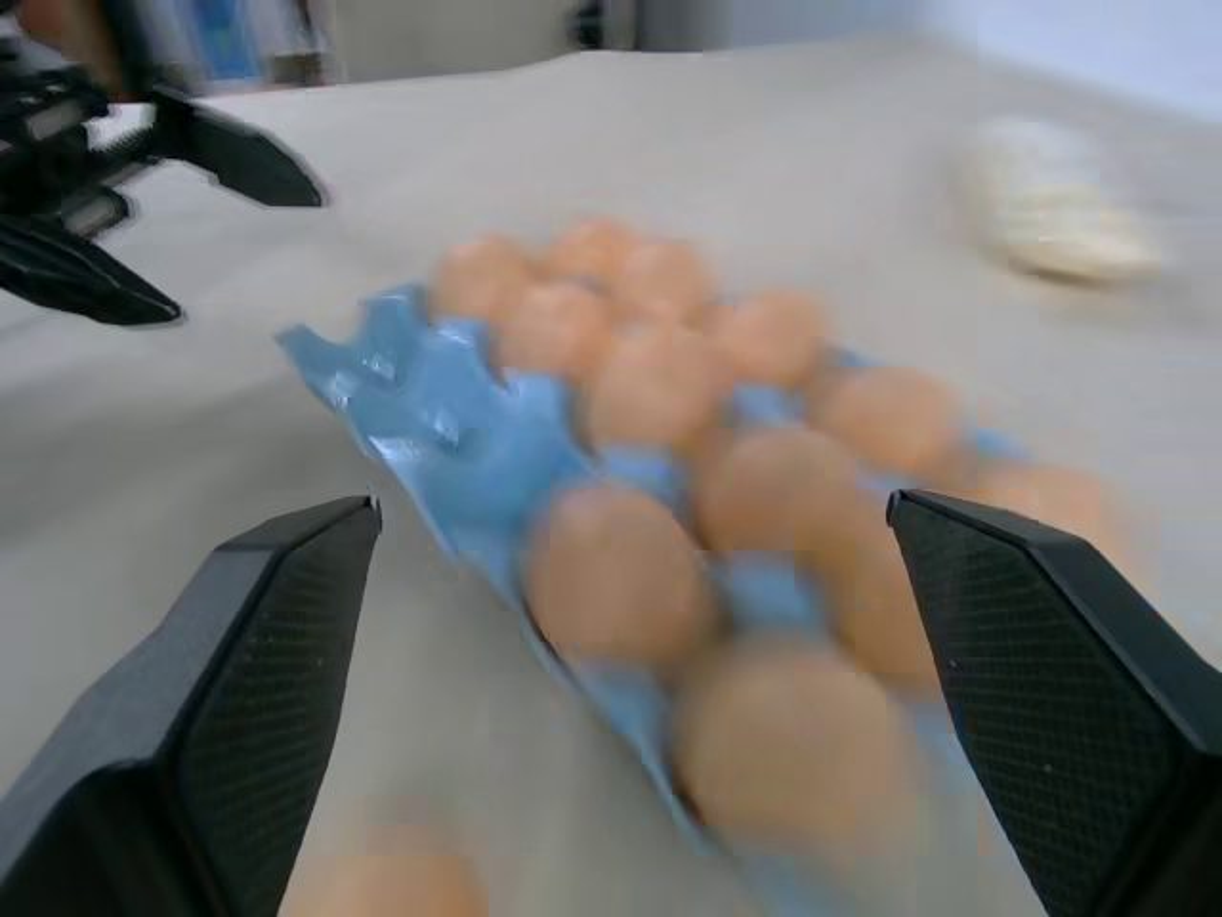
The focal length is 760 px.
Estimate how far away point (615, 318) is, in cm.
25.5
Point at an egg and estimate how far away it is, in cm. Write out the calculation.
Position in the image: (613, 577)
Edges: (526, 559), (711, 592)
Size in pixels = √((711 - 526)² + (592 - 559)²) = 188 px
True size ≈ 4.2 cm
Depth = focal length × true size / size in pixels = 760 × 4.2 / 188 = 17.0 cm
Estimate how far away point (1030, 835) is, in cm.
7.1
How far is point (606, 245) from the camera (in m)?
0.29
